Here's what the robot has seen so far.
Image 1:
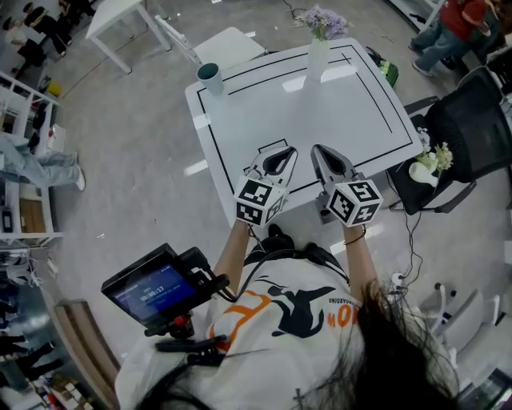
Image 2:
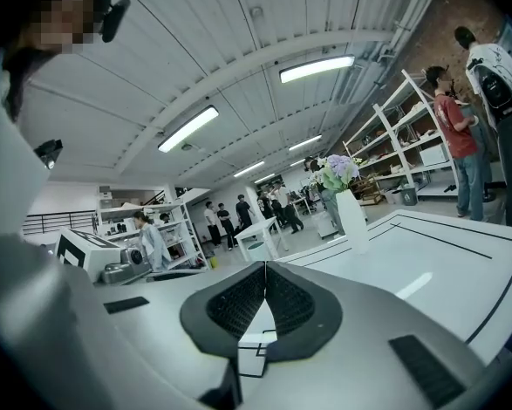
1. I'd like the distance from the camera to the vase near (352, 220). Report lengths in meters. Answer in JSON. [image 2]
{"value_m": 0.33}
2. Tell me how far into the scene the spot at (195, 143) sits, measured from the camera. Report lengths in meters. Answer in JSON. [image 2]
{"value_m": 2.68}
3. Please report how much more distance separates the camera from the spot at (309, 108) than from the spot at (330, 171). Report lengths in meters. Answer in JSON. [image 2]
{"value_m": 2.31}
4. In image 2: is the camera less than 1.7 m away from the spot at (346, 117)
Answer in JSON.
{"value": false}
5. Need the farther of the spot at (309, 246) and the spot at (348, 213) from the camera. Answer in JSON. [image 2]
{"value": "spot at (309, 246)"}
